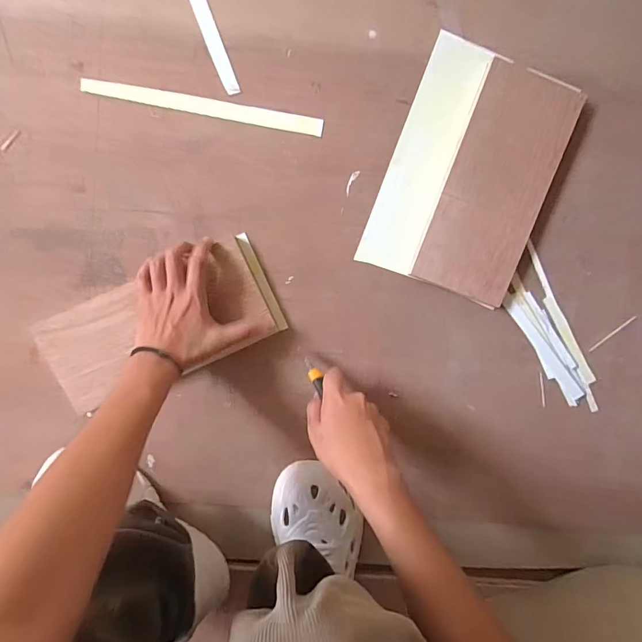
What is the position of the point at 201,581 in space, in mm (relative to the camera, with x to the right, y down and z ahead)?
(-147, 320, 490)

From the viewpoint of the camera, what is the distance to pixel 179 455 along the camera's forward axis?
516 millimetres

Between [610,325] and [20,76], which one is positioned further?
[610,325]

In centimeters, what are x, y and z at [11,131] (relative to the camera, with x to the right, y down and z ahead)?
(-35.0, -21.5, 45.3)

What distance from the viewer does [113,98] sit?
457 millimetres

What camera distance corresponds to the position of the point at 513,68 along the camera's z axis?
1.496ft

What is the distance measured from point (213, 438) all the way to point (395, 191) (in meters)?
0.388

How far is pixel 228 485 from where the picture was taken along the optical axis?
1.735 ft

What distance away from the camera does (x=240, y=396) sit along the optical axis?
1.681 ft

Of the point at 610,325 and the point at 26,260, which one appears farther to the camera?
the point at 610,325

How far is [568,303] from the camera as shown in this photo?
1.698ft

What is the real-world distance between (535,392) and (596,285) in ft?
0.518

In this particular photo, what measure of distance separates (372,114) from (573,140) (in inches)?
9.45

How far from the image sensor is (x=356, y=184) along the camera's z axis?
48.5 cm

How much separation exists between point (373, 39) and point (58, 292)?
47.4 cm

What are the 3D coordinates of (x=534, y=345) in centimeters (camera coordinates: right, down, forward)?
(27.6, 3.2, 51.8)

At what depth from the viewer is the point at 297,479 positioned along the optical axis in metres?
0.491

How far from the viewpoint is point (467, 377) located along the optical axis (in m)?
0.523

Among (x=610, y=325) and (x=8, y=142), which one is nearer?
(x=8, y=142)

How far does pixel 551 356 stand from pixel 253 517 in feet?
1.458

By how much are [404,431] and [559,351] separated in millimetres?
226
